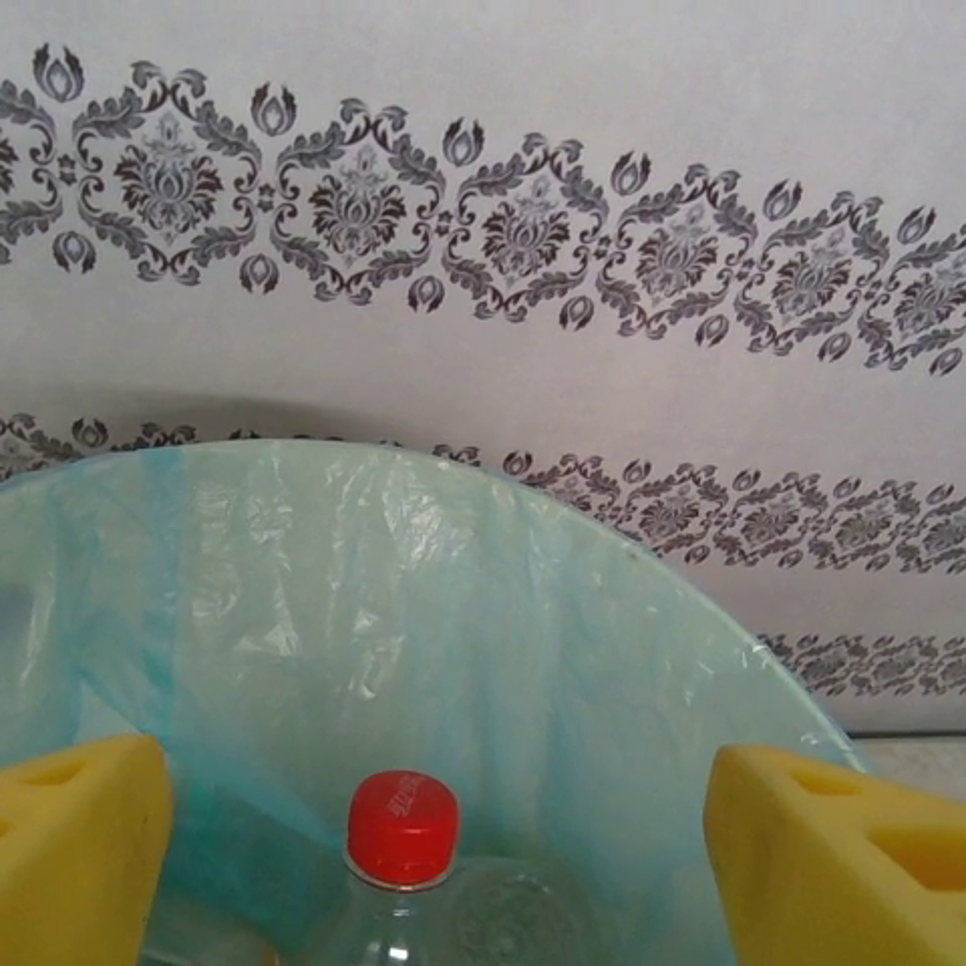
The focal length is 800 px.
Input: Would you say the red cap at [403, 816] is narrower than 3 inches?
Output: yep
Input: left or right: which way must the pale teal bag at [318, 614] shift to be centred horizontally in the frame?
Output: right
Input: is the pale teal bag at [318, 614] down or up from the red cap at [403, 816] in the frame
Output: up
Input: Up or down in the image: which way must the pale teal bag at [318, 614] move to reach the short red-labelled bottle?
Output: down
